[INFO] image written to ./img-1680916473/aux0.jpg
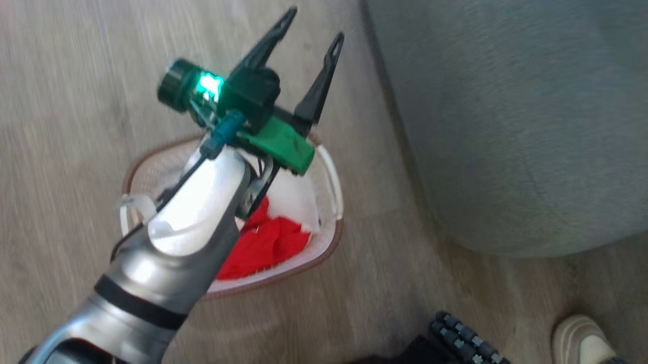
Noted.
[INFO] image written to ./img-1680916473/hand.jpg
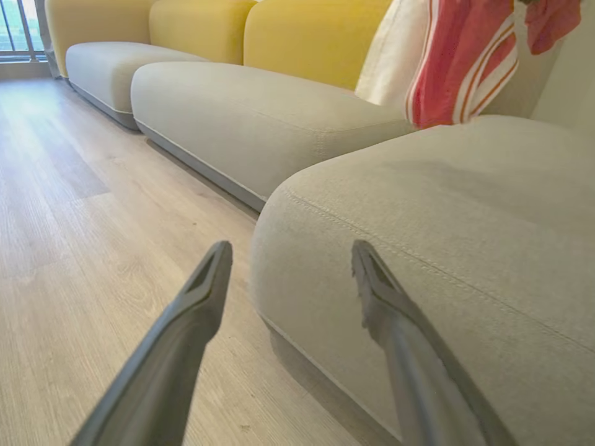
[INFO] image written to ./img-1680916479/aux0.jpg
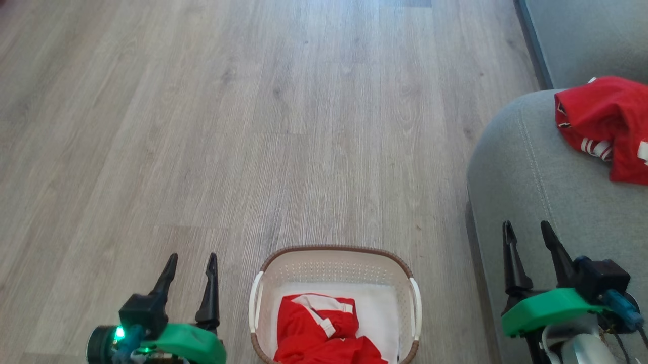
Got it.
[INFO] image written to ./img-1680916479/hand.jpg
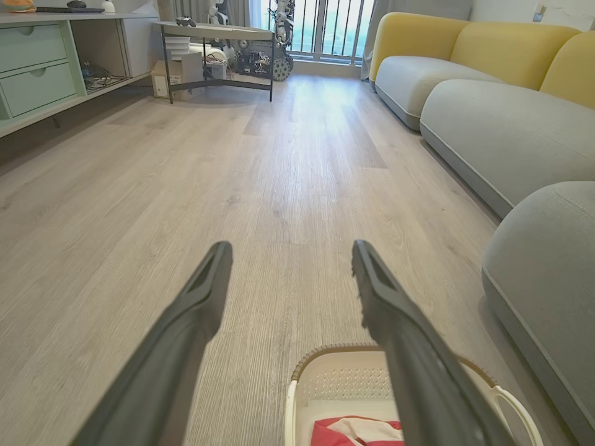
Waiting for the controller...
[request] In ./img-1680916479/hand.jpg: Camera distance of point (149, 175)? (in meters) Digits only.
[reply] 1.188
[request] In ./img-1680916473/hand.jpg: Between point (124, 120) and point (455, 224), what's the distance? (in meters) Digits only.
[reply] 1.638
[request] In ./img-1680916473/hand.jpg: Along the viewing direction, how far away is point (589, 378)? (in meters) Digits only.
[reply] 0.226
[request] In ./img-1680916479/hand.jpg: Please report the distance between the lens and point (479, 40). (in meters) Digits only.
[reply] 2.124
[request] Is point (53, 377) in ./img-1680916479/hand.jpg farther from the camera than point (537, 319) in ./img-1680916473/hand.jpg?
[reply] yes
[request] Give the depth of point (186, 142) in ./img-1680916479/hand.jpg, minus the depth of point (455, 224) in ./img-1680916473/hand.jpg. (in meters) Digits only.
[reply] 1.155
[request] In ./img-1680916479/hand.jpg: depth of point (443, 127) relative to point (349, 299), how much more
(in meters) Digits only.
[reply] 0.691
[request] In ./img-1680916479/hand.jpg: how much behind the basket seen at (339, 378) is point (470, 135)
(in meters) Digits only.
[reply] 0.732
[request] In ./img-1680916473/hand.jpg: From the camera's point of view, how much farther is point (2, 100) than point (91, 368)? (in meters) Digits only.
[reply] 1.326
